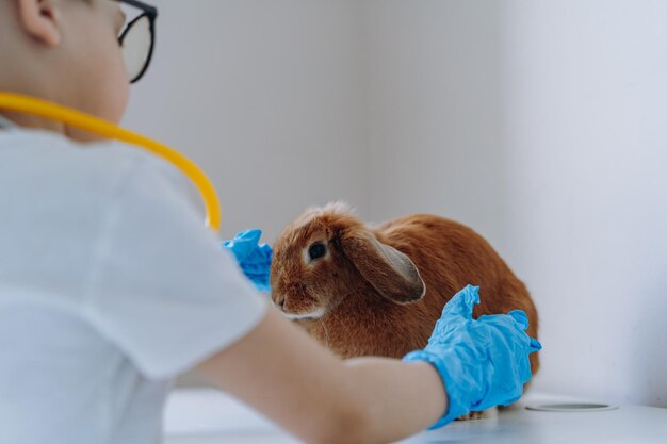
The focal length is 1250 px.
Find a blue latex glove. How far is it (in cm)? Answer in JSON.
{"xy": [478, 356], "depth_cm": 110.6}
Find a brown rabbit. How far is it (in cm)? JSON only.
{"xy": [386, 280], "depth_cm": 133.2}
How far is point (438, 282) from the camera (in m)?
1.396
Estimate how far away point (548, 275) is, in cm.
163.8
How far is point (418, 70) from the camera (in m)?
1.938
